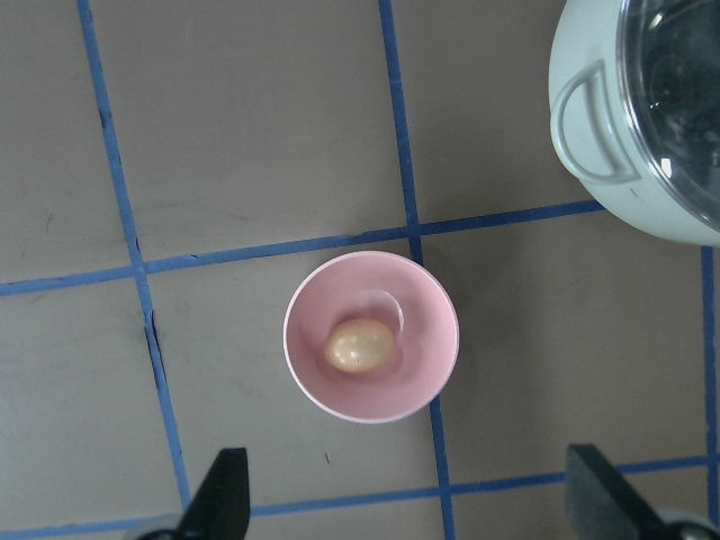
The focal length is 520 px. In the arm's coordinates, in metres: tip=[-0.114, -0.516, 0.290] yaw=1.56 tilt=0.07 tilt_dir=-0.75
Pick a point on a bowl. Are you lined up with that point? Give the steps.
Bowl: pixel (378, 286)
Going straight down, the gripper lands at: (393, 289)
Error right in the picture ≈ -0.012 m
Error up in the picture ≈ 0.002 m
Picture right, in the arm's axes = (cos(yaw), sin(yaw)) = (cos(1.56), sin(1.56)) = (0.011, 1.000)
Picture up, in the arm's axes = (-sin(yaw), cos(yaw)) = (-1.000, 0.011)
Move = error right × picture right + error up × picture up = -0.012 × (0.011, 1.000) + 0.002 × (-1.000, 0.011) = (-0.002, -0.012) m
New position = tip + move = (-0.114, -0.516) + (-0.002, -0.012) = (-0.116, -0.528) m
Distance to move = √((-0.002)² + (-0.012)²) = 0.012 m
Lined up (within 0.02 m)? 0.012 < 0.02, so yes
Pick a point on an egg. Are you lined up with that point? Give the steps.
Egg: pixel (361, 343)
Going straight down, the gripper lands at: (393, 289)
Error right in the picture ≈ -0.026 m
Error up in the picture ≈ -0.040 m
Picture right, in the arm's axes = (cos(yaw), sin(yaw)) = (cos(1.56), sin(1.56)) = (0.011, 1.000)
Picture up, in the arm's axes = (-sin(yaw), cos(yaw)) = (-1.000, 0.011)
Move = error right × picture right + error up × picture up = -0.026 × (0.011, 1.000) + (-0.040) × (-1.000, 0.011) = (0.040, -0.026) m
New position = tip + move = (-0.114, -0.516) + (0.040, -0.026) = (-0.074, -0.542) m
Distance to move = √(0.040² + (-0.026)²) = 0.048 m
Lined up (within 0.02 m)? 0.048 ≥ 0.02, so no
